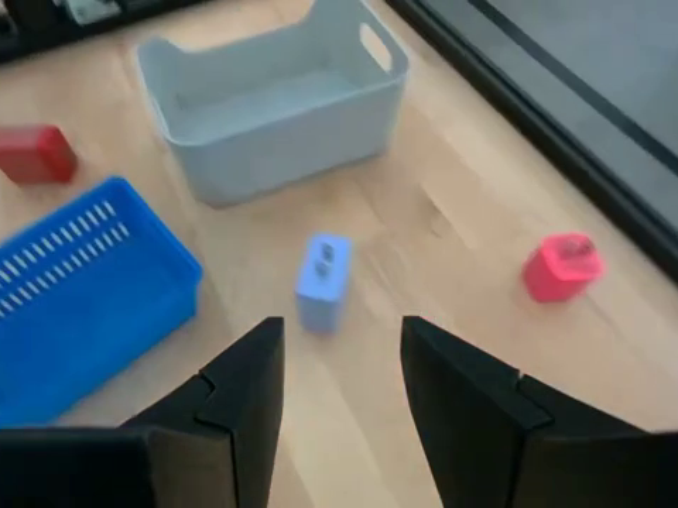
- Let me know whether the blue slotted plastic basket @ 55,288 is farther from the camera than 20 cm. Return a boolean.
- True
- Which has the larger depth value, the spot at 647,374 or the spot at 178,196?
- the spot at 178,196
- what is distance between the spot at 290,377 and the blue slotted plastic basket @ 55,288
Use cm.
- Best guess: 18.9 cm.
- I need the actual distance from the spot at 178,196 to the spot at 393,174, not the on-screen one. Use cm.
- Somewhere around 18.5 cm.
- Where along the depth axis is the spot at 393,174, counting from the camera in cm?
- Estimated at 39.6 cm.
